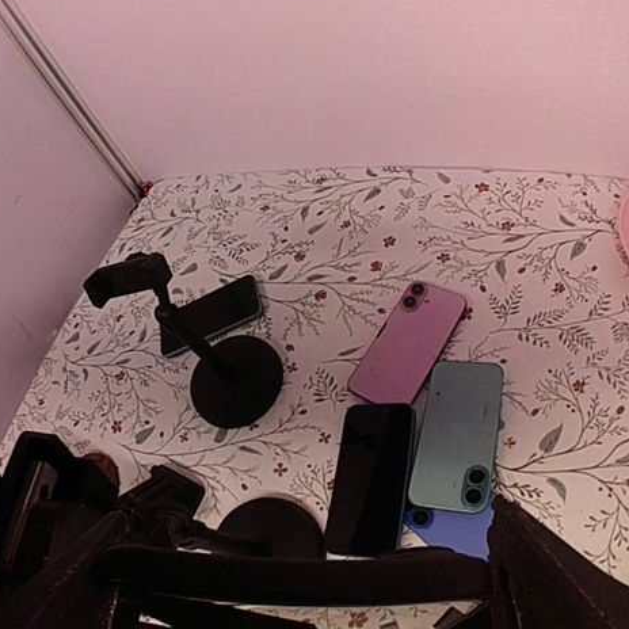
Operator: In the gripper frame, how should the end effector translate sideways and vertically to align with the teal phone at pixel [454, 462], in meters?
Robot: The alignment correction needed for the teal phone at pixel [454, 462] in gripper coordinates is 0.128 m right and 0.197 m down.
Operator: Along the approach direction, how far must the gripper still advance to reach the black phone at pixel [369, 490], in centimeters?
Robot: 21.4 cm or so.
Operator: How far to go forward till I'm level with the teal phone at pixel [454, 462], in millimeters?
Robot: 212 mm.
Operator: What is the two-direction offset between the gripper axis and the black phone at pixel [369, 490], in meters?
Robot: The alignment correction needed for the black phone at pixel [369, 490] in the gripper frame is 0.055 m right and 0.227 m down.
